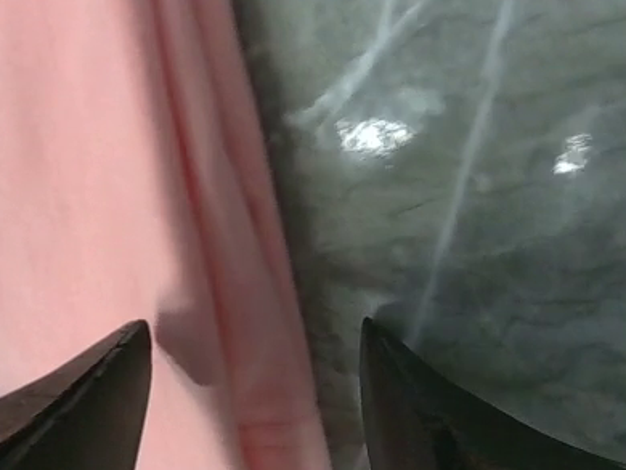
In this photo, of the spot at pixel <528, 271> and the spot at pixel <358, 384>, the more distant one is the spot at pixel <358, 384>.
Measured from the camera, the spot at pixel <355, 445> is 0.174 meters away.
The spot at pixel <276, 292> and the spot at pixel <280, 313> are 0.005 meters apart.
The distance of the spot at pixel <528, 271> from the spot at pixel <358, 384> is about 0.061 meters.
In camera coordinates, the spot at pixel <32, 170> has a depth of 0.165 meters.
In camera coordinates, the spot at pixel <105, 246> has a depth of 0.153 meters.
The camera is separated from the spot at pixel <276, 292> by 0.148 meters.
The distance between the camera and the spot at pixel <280, 313> comes out to 0.148 meters.
